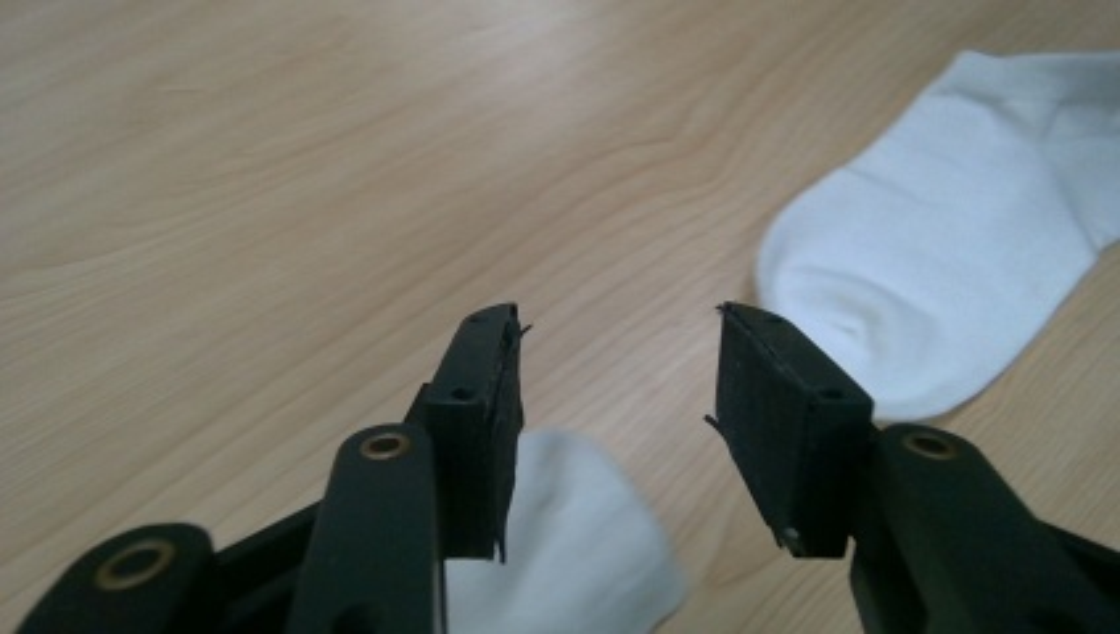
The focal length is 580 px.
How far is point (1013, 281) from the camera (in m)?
0.187
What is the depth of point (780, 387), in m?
0.079
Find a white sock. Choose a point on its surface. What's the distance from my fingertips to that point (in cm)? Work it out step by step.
Where the fingertips would meet: at (609, 355), depth ≈ 11.4 cm
White sock: at (928, 254), depth ≈ 19.3 cm
Forward = object depth - fingertip depth = 19.3 - 11.4 = 7.9 cm
Right of the fingertips ≈ 11.5 cm
Down from the fingertips ≈ -2.9 cm
Straight-line distance = sqrt(forward^2 + right^2 + down^2) = sqrt(7.9^2 + 11.5^2 + (-2.9)^2) = 14.3 cm
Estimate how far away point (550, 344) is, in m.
0.187
